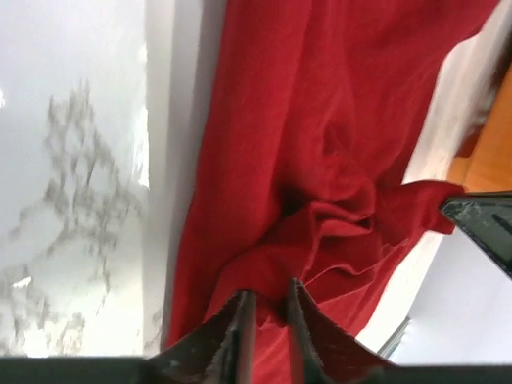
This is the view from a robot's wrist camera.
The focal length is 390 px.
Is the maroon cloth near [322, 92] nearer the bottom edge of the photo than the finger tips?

No.

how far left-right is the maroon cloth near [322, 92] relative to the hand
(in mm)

It comes to 22mm right.

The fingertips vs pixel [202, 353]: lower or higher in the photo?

The fingertips are higher in the photo.

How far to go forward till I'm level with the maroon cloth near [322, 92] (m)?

Around 0.064m forward.

